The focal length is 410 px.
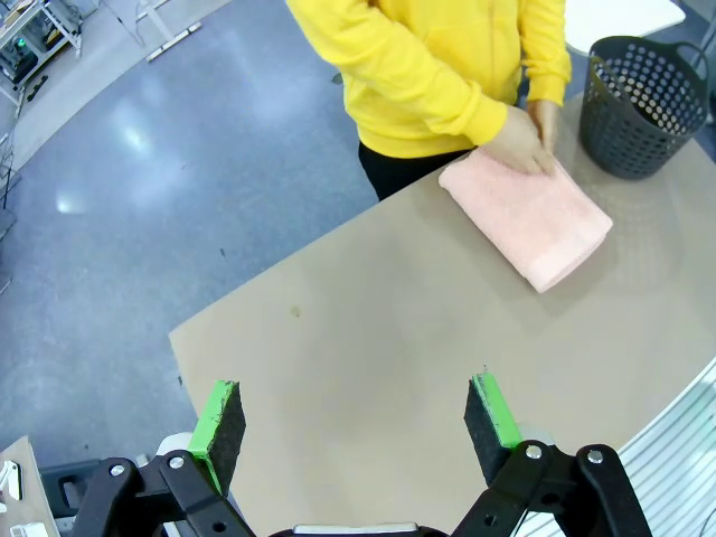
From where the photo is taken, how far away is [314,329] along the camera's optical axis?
690 millimetres

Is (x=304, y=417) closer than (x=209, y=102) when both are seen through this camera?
Yes

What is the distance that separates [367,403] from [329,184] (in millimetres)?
1320

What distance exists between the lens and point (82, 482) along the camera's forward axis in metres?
1.458

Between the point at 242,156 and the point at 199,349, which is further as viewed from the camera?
the point at 242,156

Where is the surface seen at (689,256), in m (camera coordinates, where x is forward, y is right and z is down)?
(0.588, 0.634, -0.035)

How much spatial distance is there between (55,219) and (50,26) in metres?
2.771

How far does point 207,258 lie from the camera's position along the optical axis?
5.914 feet

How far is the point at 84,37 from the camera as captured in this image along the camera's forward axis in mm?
3001

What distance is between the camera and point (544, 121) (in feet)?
1.986

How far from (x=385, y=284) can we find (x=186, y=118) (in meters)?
2.059

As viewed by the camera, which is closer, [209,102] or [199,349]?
[199,349]

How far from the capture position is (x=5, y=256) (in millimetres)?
2204

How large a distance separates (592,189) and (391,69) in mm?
452

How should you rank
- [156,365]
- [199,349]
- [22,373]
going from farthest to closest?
[22,373] > [156,365] > [199,349]

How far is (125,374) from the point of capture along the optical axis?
170.8cm

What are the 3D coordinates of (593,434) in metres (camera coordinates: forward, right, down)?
(0.542, 0.381, 0.257)

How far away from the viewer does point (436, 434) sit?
1.960 feet

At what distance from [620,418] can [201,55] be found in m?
2.928

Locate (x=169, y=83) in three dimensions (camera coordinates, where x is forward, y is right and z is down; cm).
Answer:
(233.3, -126.8, -129.5)

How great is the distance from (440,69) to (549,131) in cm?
23.4

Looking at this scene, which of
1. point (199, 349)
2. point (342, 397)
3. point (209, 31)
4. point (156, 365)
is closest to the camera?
point (342, 397)

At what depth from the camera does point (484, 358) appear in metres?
0.620
